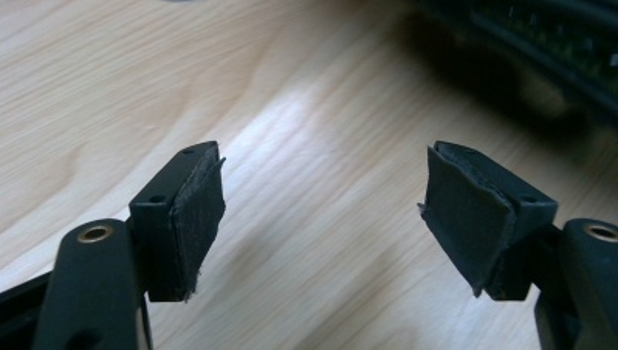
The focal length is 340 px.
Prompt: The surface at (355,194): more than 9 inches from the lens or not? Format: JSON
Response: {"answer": false}

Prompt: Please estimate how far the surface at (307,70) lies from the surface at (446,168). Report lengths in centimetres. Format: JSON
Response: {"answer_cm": 9.4}

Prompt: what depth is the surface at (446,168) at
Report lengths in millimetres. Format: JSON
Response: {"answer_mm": 83}

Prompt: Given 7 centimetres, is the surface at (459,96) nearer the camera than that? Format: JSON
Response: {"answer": false}

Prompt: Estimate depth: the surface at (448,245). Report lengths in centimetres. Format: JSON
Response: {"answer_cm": 8.5}

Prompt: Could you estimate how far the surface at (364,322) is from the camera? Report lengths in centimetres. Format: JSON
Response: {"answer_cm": 10.8}

